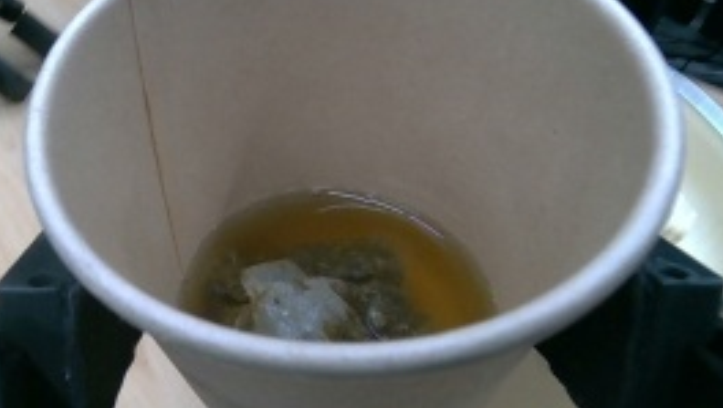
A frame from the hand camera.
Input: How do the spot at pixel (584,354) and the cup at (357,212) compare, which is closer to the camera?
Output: spot at pixel (584,354)
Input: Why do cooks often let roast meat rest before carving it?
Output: Resting helps the meat keep more of its juices when it is cut.
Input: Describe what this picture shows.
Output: A light-coloured paper cup seen from above holds a little amber-brown liquid with a soaked tea bag in it, with black gripper parts on either side.
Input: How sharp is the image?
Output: Slightly soft and low in resolution.
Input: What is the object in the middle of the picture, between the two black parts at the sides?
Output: It is a paper cup.
